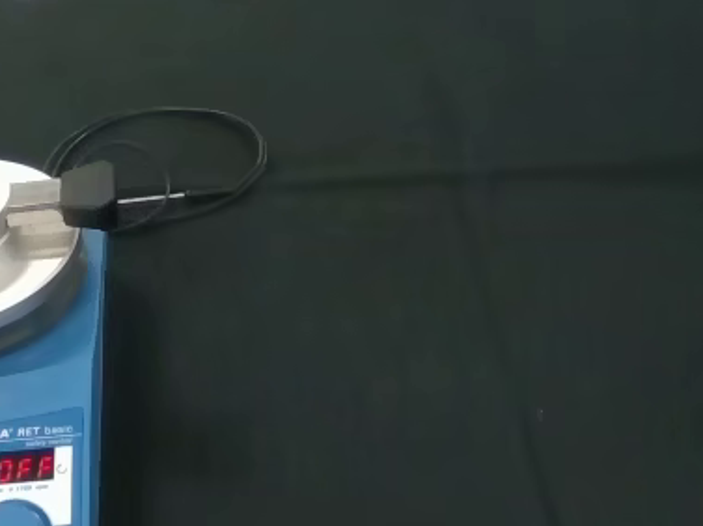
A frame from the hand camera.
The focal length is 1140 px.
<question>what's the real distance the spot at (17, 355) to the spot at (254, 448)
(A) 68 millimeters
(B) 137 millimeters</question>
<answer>B</answer>
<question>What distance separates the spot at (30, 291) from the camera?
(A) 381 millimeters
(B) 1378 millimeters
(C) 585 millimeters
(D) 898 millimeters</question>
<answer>C</answer>
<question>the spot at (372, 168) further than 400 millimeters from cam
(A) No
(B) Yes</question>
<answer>B</answer>
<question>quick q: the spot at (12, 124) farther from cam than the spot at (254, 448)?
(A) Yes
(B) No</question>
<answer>A</answer>
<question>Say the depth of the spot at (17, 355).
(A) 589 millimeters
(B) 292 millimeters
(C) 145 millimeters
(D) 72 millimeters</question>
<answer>A</answer>
